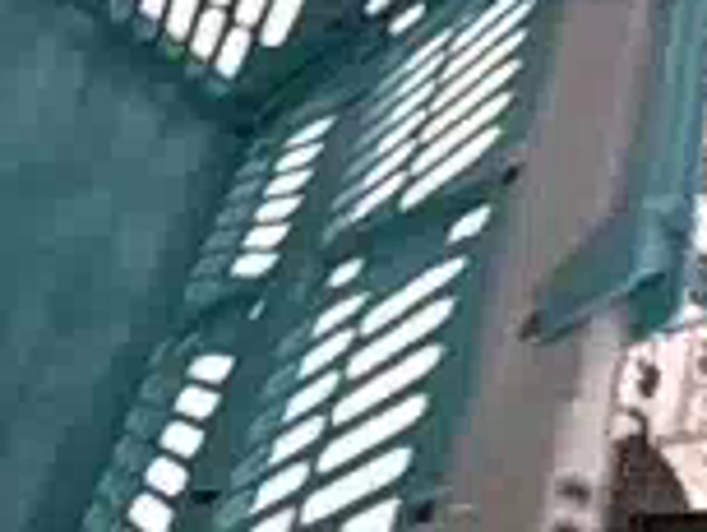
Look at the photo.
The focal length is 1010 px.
Please tell me the depth of point x=561, y=141 as seen from the camera.

0.246 meters

Tell which is farther away: point x=496, y=122 or point x=432, y=104.

point x=432, y=104

Checking: how far is point x=99, y=525 from point x=113, y=303?

0.097 meters

What's the length of the vector from point x=432, y=104 to point x=496, y=122?

0.047 meters

How far off is point x=353, y=201 from whoever took this picture?

0.327 meters

What's the camera depth reading for point x=113, y=303?

0.403 meters

